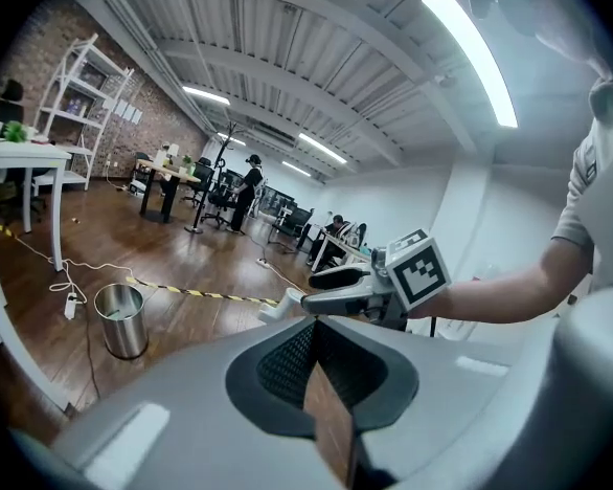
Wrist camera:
**Question:** Report the depth value at the point at (x=376, y=320). Round it. Reply in plain English.
**Answer:** Looks like 19 centimetres.

**Question:** How far does the point at (x=235, y=308) lie from the point of view of this shot? Round it. Reply in plain English.
**Answer:** That's 124 centimetres.

**Question:** How far does the camera sit from the point at (x=197, y=301)? Round it. Reply in plain English.
**Answer:** The depth is 107 centimetres.

